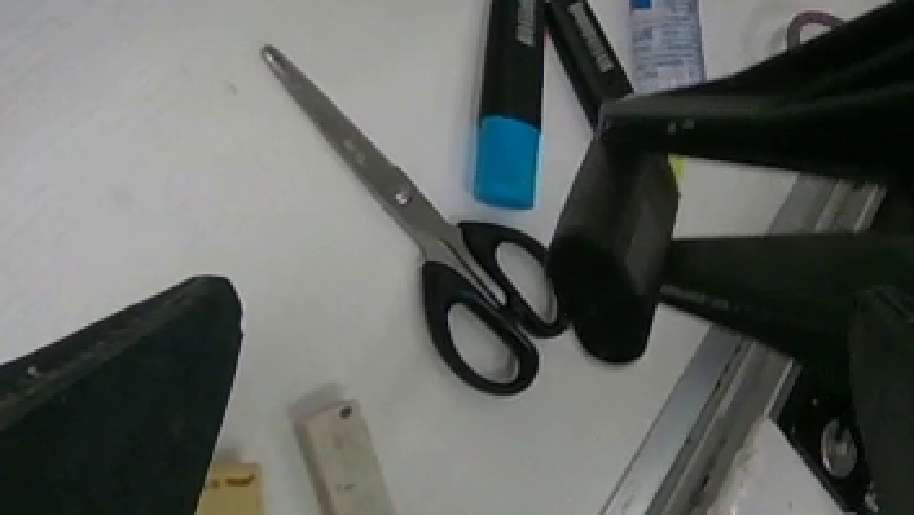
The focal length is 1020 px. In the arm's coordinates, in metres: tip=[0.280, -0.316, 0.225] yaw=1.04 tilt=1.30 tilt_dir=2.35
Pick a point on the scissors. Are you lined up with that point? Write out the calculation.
Scissors: at (467, 280)
Where the gripper would land if it went straight down: (94, 404)
Offset right in the picture: about 0.123 m
Offset up in the picture: about 0.054 m
Picture right, in the arm's axes = (cos(yaw), sin(yaw)) = (cos(1.04), sin(1.04)) = (0.506, 0.862)
Picture up, in the arm's axes = (-sin(yaw), cos(yaw)) = (-0.862, 0.506)
Move = offset right * picture right + offset up * picture up = 0.123 * (0.506, 0.862) + 0.054 * (-0.862, 0.506) = (0.016, 0.133) m
Target = tip + move = (0.280, -0.316) + (0.016, 0.133) = (0.296, -0.183) m
Length of the move = sqrt(0.016^2 + 0.133^2) = 0.134 m
Lined up (within 0.02 m)? 0.134 >= 0.02, so no
